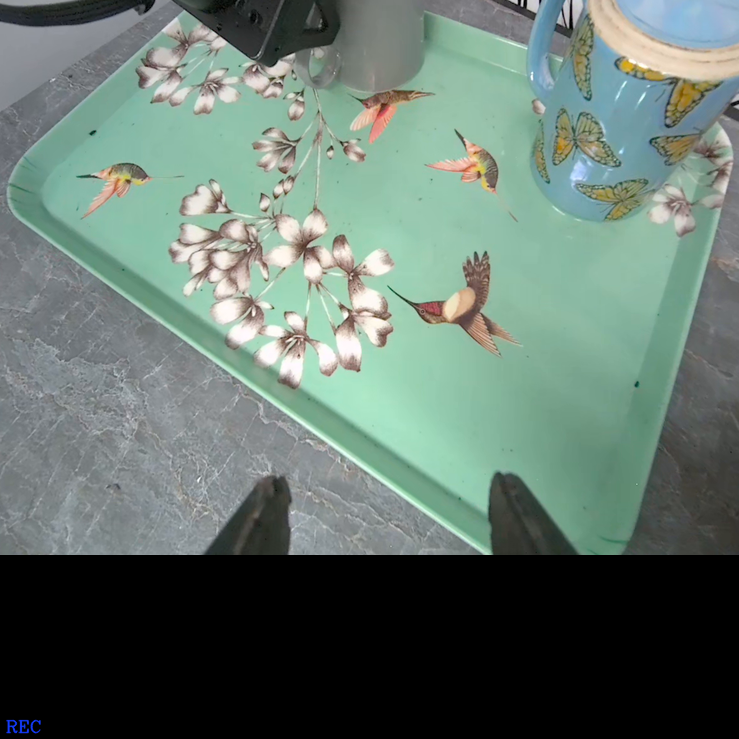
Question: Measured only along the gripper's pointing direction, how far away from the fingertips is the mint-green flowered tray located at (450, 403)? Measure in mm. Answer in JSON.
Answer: {"answer_mm": 113}

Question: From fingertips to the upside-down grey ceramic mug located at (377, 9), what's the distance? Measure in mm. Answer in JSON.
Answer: {"answer_mm": 285}

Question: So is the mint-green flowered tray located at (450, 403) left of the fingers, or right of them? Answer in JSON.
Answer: {"answer": "right"}

